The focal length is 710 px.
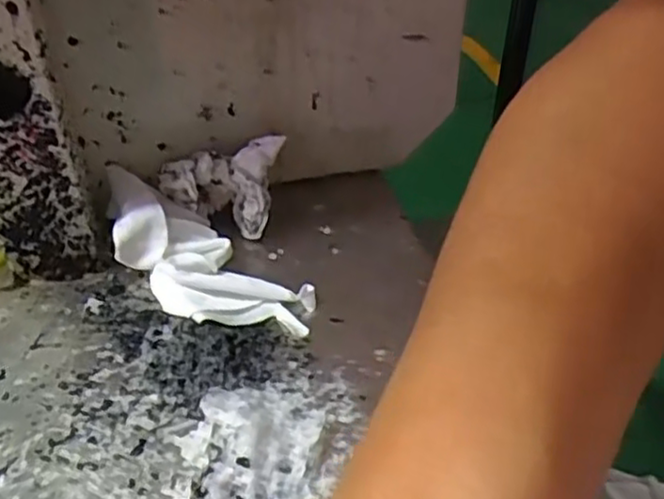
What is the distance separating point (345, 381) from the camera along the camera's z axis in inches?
11.23

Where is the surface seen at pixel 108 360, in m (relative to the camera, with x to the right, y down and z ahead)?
(-0.093, 0.046, 0.295)

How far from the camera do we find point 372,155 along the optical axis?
0.392 metres

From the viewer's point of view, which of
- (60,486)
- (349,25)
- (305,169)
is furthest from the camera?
(305,169)

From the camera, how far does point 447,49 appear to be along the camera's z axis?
1.211ft

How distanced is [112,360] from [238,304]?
5.8 cm

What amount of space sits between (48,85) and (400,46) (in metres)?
0.169

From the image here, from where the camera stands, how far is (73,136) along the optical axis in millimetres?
336

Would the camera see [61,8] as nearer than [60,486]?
No

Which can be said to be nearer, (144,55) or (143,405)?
(143,405)

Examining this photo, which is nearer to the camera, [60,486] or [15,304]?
[60,486]

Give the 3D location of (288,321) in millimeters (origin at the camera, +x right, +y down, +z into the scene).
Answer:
(-19, 31, 310)

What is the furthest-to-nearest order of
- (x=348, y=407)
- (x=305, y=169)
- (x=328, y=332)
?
1. (x=305, y=169)
2. (x=328, y=332)
3. (x=348, y=407)

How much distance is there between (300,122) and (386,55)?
55 millimetres

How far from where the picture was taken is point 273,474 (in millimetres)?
246

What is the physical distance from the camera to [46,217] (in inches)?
12.32

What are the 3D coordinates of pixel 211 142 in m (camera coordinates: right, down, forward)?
(-0.062, -0.054, 0.362)

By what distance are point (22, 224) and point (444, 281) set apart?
0.221 meters

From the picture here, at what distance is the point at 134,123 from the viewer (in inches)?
13.46

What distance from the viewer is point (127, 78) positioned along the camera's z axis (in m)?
0.327

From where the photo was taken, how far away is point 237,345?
29.8 cm

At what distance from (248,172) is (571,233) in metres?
0.207

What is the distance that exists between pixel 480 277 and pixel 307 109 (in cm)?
22.6
